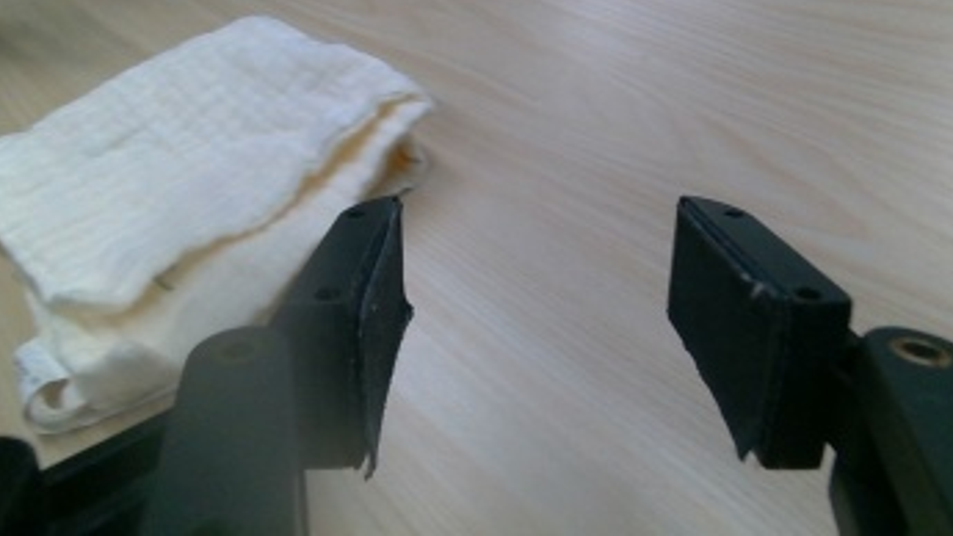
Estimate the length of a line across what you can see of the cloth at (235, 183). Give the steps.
True size ≈ 14.5 cm
Opposite edges: (28, 294), (416, 88)
Apparent size = sqrt((416 - 28)^2 + (294 - 88)^2) = 439 px
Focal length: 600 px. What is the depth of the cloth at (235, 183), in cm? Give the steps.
Distance = focal length * true size / apparent size = 600 * 14.5 / 439 = 19.8 cm
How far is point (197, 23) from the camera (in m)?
0.321
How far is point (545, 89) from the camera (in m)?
0.251
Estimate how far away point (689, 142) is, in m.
0.222
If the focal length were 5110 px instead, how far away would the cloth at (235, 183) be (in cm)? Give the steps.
Distance = focal length * true size / apparent size = 5110 * 14.5 / 439 = 168.8 cm
